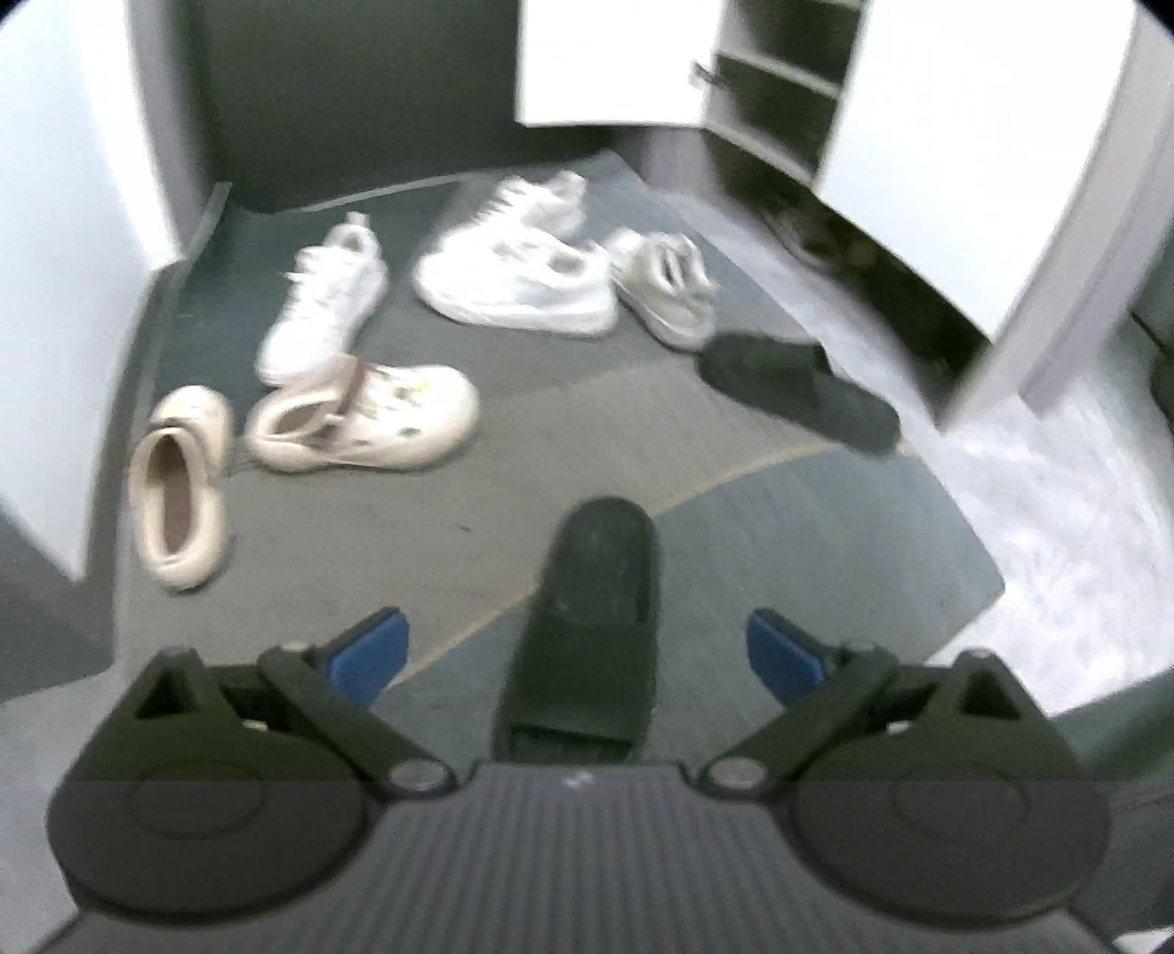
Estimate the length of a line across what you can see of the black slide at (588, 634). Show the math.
Physical size ≈ 11.3 cm
Edges: (527, 623), (656, 647)
Apparent size = √((656 - 527)² + (647 - 623)²) = 131 px
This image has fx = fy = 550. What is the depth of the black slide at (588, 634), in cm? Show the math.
Distance = focal length · physical size / apparent size = 550 · 11.3 / 131 = 47.4 cm
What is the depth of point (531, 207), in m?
0.767
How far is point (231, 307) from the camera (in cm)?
70.6
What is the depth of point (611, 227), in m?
0.901
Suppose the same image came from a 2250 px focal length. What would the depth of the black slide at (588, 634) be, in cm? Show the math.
Distance = focal length · physical size / apparent size = 2250 · 11.3 / 131 = 194.1 cm
